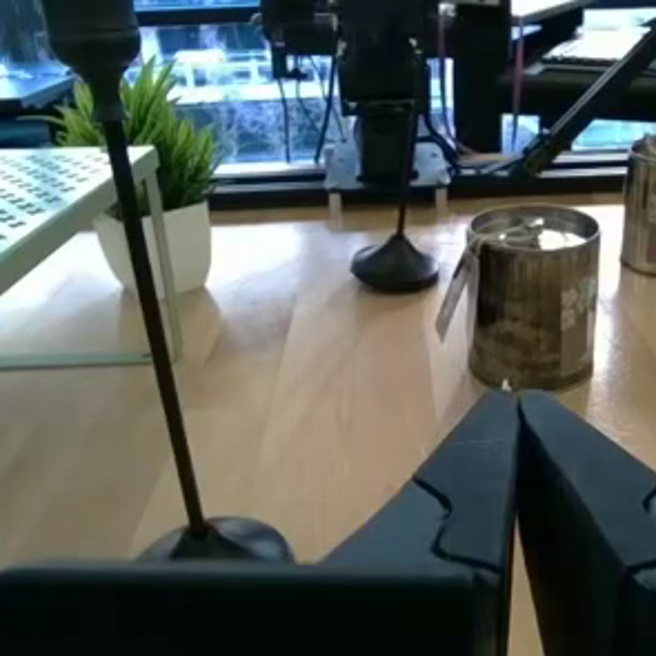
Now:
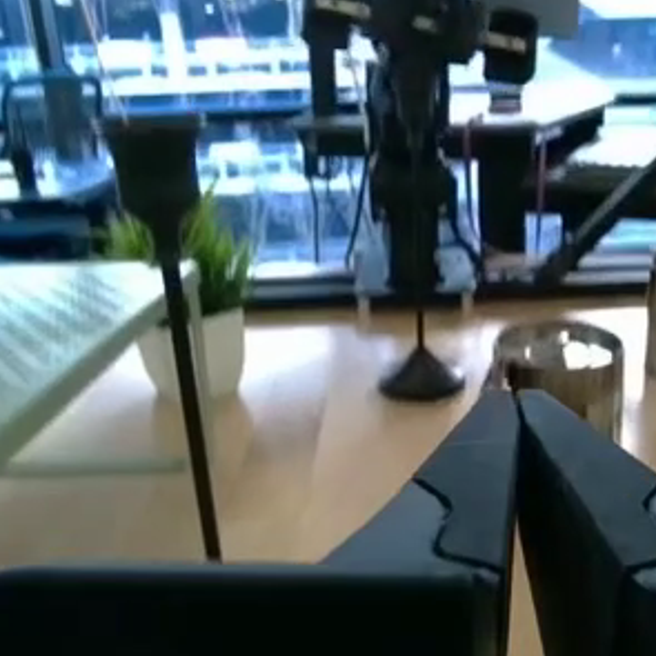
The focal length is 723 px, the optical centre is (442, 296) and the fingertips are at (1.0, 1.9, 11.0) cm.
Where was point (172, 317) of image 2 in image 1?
[123, 201]
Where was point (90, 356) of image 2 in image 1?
[34, 234]
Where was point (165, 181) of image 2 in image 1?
[95, 17]
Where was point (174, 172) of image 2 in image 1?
[106, 9]
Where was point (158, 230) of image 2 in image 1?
[91, 78]
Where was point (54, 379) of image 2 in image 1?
out of view
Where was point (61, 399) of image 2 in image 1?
[3, 275]
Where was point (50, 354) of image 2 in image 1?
out of view
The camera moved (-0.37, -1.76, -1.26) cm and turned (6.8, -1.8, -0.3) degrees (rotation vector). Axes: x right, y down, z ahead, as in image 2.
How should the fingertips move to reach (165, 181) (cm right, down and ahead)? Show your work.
Same point in image 1: (95, 17)
Lens distortion: small
Without the rotation = (95, 17) rotated by (-6.8, 1.8, 0.3) degrees = (136, 113)
Disparity in y = 113 - 181 = -68 px
Pixels from centre = 113 - 296 = -183 px
Depth = (focal length * move down - pixels from centre * move ahead) / disparity = (723 * (-1.76) - (-183) * (-1.26)) / (-68) = (-1272.48 - 230.58) / (-68) = -1503.06 / (-68) = 22.1 cm
Right of the camera = (x - centre x) * depth / focal length = (165 - 442) * 22.1 / 723 = -8.5 cm
Down from the camera = (y - centre y) * depth / focal length = (181 - 296) * 22.1 / 723 = -3.5 cm
Offset = (right, down, depth) - fingertips = (-8.5, -3.5, 22.1) - (1.0, 1.9, 11.0) = (-9.5, -5.4, 11.1) cm
Between the fingers? no
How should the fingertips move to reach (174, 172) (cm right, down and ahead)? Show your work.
Same point in image 1: (106, 9)
Lens distortion: small
Without the rotation = (106, 9) rotated by (-6.8, 1.8, 0.3) degrees = (147, 106)
Disparity in y = 106 - 172 = -66 px
Pixels from centre = 106 - 296 = -190 px
Depth = (focal length * move down - pixels from centre * move ahead) / disparity = (723 * (-1.76) - (-190) * (-1.26)) / (-66) = (-1272.48 - 239.4) / (-66) = -1511.88 / (-66) = 22.9 cm
Right of the camera = (x - centre x) * depth / focal length = (174 - 442) * 22.9 / 723 = -8.5 cm
Down from the camera = (y - centre y) * depth / focal length = (172 - 296) * 22.9 / 723 = -3.9 cm
Offset = (right, down, depth) - fingertips = (-8.5, -3.9, 22.9) - (1.0, 1.9, 11.0) = (-9.5, -5.8, 11.9) cm
Between the fingers? no
